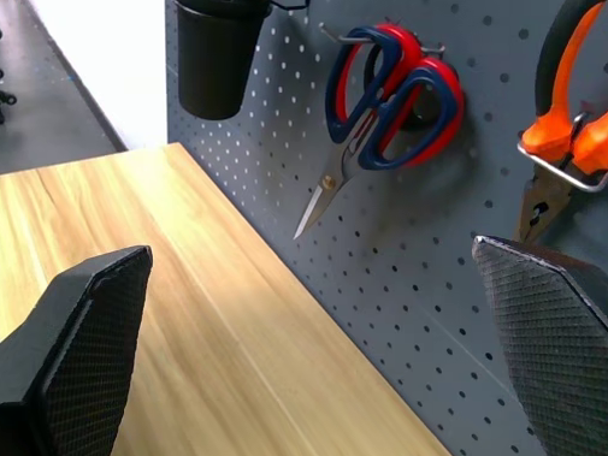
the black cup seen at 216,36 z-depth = 36.2 centimeters
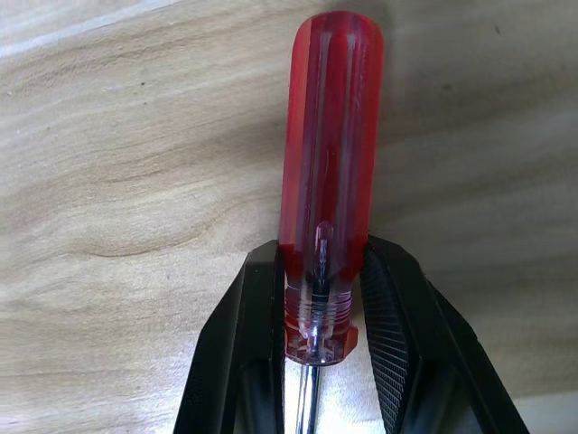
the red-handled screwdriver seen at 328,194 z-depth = 8.5 centimeters
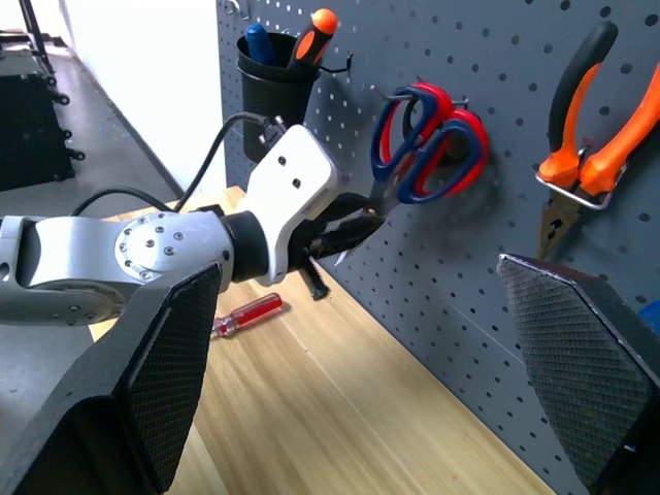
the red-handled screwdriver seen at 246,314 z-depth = 48.7 centimeters
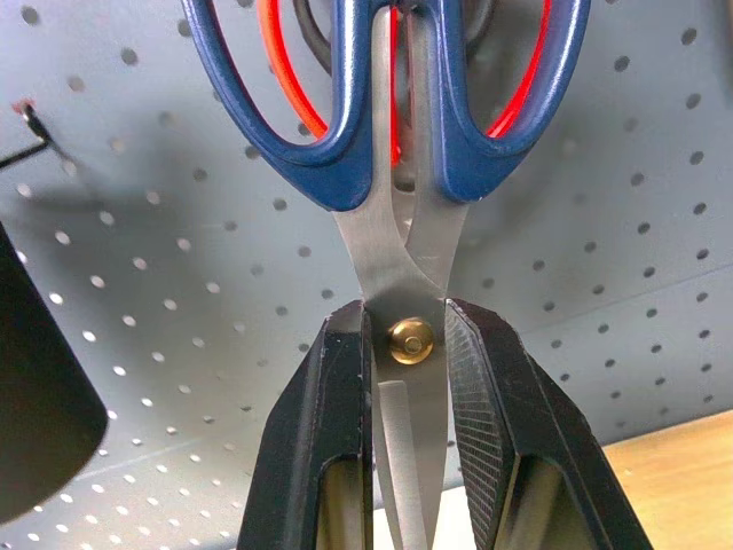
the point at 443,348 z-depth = 10.5 centimeters
